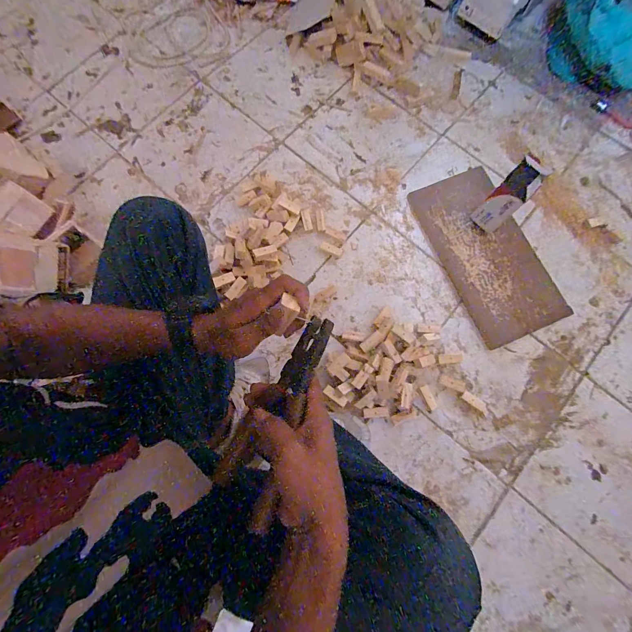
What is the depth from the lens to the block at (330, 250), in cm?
74.9
